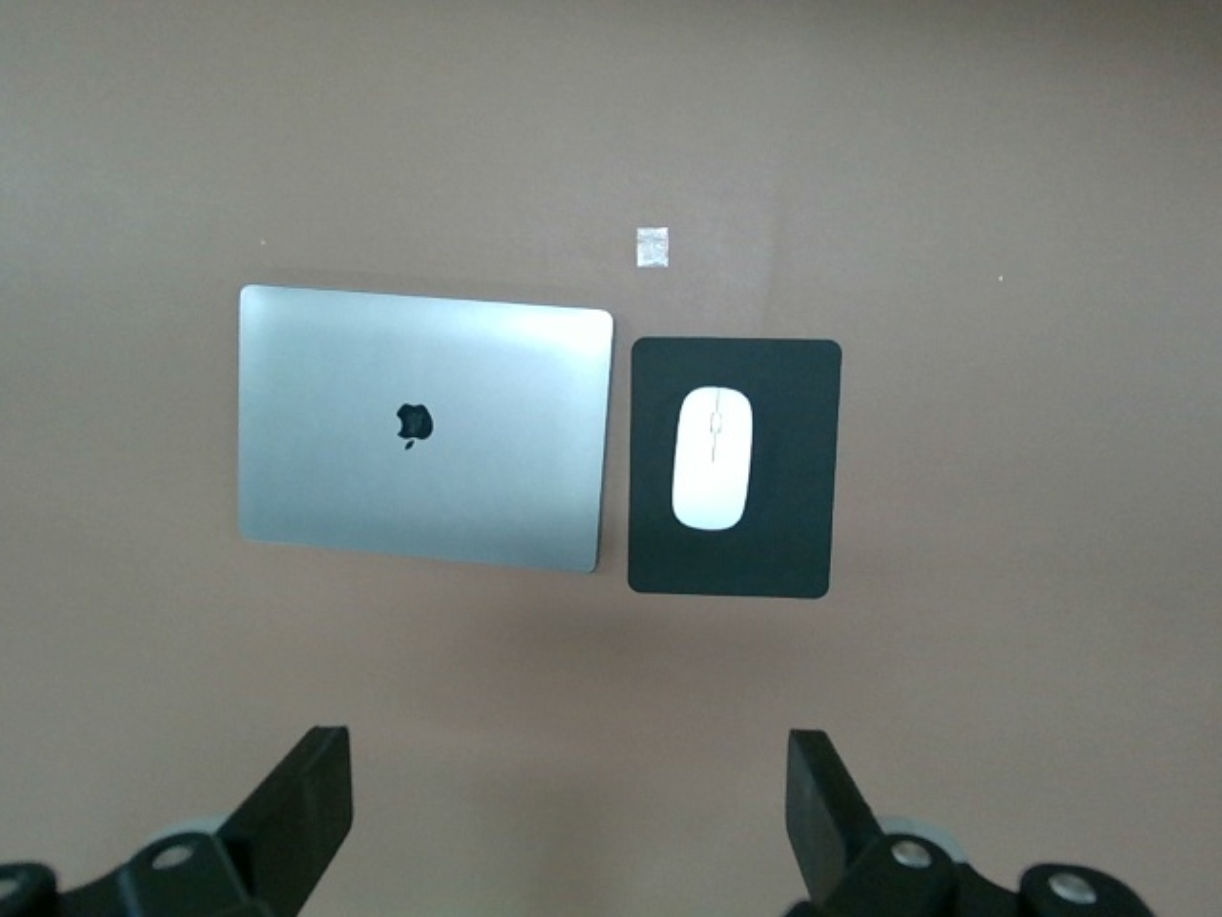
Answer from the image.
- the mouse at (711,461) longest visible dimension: 11.4 cm
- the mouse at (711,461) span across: 6.2 cm
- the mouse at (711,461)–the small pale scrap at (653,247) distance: 17.3 cm
